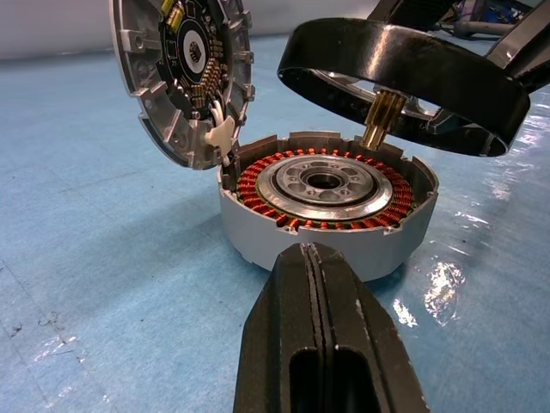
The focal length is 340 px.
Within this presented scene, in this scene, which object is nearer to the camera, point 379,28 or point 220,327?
point 379,28

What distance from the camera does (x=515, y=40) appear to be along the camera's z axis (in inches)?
4.06

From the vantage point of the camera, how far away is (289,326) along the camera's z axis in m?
0.063

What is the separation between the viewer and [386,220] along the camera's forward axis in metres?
0.132

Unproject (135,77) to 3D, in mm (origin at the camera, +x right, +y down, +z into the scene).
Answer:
(-41, -39, 97)

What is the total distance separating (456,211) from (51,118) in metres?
0.320

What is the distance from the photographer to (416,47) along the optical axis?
83 mm

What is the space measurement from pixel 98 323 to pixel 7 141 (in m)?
0.203

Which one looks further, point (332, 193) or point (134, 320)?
point (332, 193)

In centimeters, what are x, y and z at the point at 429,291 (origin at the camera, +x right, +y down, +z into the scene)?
(6.5, 3.4, 14.3)

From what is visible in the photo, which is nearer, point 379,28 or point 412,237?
point 379,28

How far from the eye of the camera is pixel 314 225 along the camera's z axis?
12.9 cm

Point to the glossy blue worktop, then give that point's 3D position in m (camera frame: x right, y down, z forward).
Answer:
[443,288], at (0.073, 0.034, 0.145)

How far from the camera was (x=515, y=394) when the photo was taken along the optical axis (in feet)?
0.352

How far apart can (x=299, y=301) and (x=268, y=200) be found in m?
0.075

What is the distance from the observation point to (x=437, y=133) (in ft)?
0.463

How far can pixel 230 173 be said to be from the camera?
157mm

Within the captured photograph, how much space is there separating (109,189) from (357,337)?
0.175m
